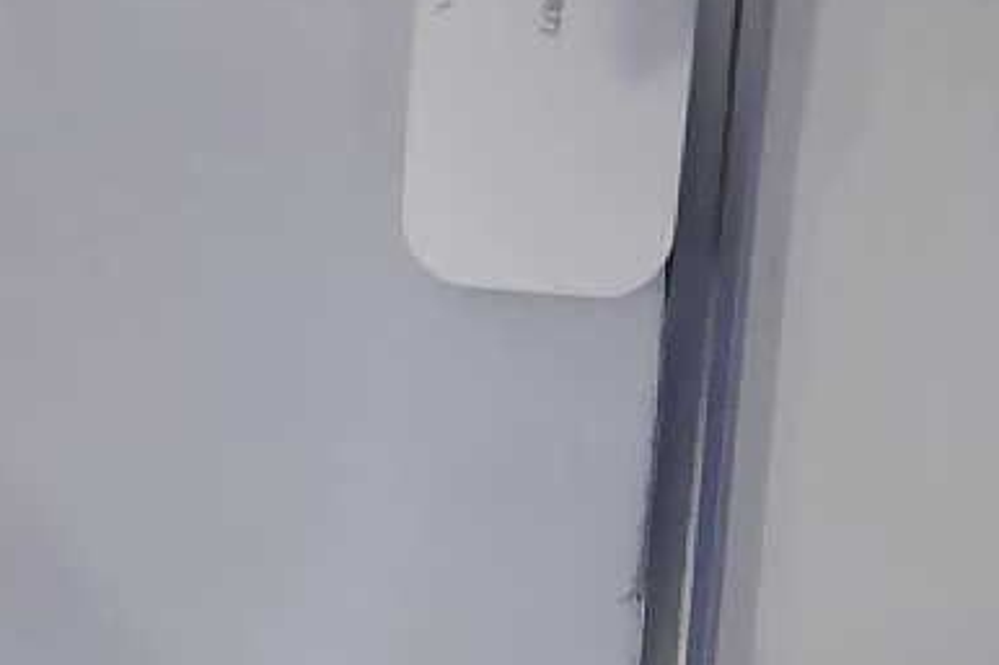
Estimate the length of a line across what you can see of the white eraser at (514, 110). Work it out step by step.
True span ≈ 6.1 cm
Edge pixels: (411, 103), (684, 124)
Span in the image = sqrt((684 - 411)^2 + (124 - 103)^2) = 274 px
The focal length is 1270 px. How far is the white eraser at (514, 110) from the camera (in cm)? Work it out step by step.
Depth = focal length * true span / span in the image = 1270 * 6.1 / 274 = 28.3 cm
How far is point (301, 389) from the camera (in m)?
0.32
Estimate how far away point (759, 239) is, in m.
0.32
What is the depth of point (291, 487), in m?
0.33
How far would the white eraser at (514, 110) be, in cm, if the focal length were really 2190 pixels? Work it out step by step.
Depth = focal length * true span / span in the image = 2190 * 6.1 / 274 = 48.8 cm
